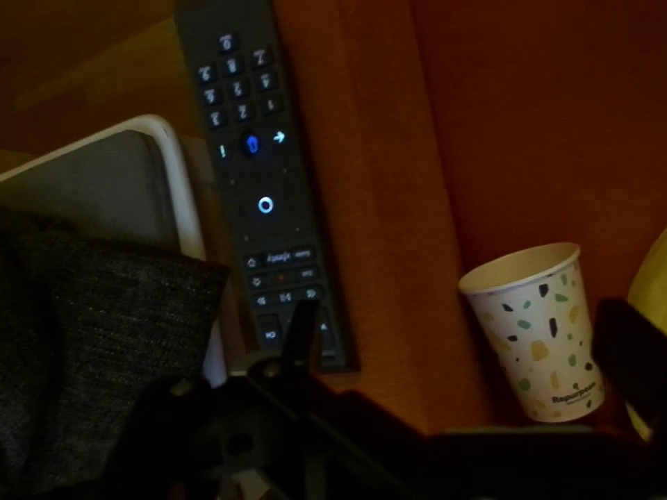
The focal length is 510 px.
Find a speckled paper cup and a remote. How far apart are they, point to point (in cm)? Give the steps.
Speckled paper cup: pixel (534, 332), depth ≈ 34.3 cm
Remote: pixel (264, 187), depth ≈ 22.5 cm
Gap in the image plane ≈ 17.9 cm
Depth gap = 34.3 − 22.5 = 11.8 cm
Total distance = √(gap in the image plane² + depth gap²) = √(17.9² + 11.8²) = 21.4 cm
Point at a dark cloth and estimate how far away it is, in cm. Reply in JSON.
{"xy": [90, 347], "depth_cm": 45.3}
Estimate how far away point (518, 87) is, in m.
0.403
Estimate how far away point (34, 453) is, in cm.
43.7
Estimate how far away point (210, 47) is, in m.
0.217
